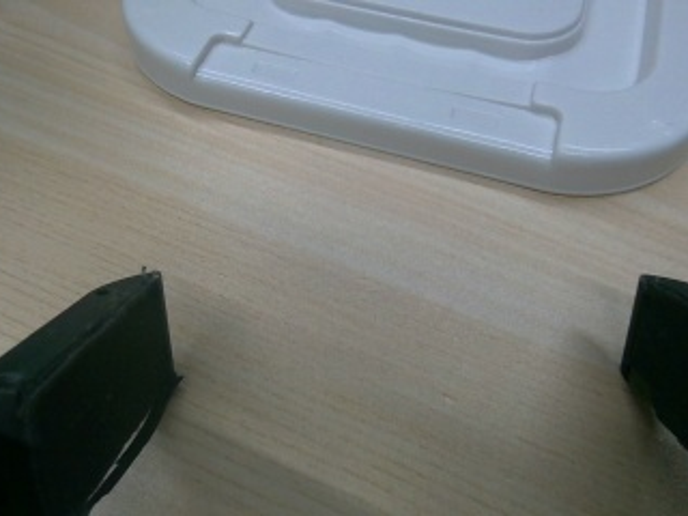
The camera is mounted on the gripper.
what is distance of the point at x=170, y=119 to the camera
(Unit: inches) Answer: about 5.1 in
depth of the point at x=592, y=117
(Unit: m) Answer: about 0.110 m
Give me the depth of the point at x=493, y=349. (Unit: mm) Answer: about 98 mm
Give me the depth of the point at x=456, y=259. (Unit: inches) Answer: about 4.3 in
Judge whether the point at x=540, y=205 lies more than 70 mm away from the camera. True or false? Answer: true
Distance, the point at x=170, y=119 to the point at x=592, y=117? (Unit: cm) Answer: about 10.9 cm
